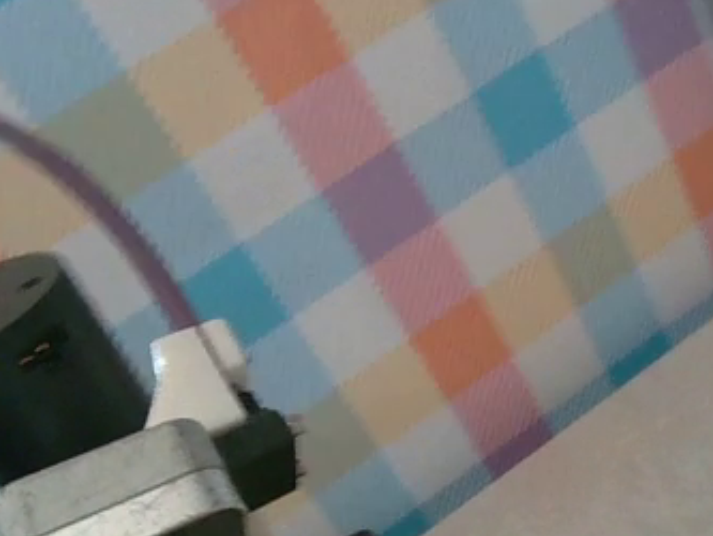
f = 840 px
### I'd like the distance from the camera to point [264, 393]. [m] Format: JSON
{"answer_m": 0.827}

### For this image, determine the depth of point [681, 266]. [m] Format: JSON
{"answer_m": 0.939}

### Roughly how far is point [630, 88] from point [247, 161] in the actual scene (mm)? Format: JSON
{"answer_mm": 403}

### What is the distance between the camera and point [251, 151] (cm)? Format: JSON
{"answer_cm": 77.9}

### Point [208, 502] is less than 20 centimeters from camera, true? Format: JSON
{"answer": true}

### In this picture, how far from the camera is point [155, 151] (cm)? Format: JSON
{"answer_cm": 75.7}

